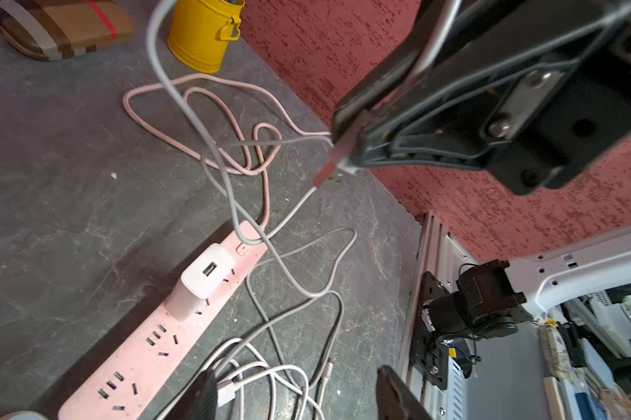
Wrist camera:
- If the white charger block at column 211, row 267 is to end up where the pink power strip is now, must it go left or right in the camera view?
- left
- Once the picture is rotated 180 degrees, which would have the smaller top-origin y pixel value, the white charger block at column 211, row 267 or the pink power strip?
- the pink power strip
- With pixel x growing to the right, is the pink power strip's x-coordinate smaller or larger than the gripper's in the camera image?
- smaller
